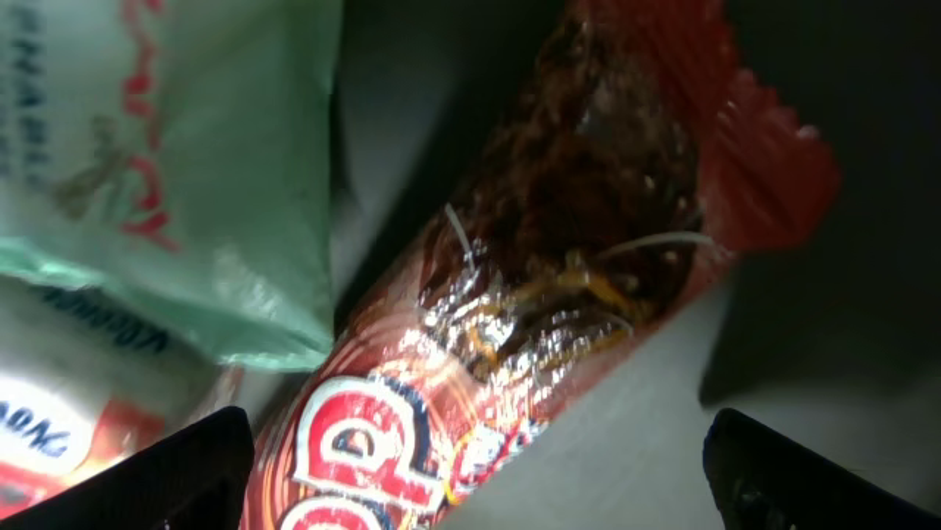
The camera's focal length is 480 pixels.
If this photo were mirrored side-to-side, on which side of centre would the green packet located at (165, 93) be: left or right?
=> Right
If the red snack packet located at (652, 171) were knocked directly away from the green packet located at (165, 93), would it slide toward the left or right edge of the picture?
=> Right
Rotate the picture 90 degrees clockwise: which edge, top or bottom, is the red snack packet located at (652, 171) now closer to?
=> Bottom
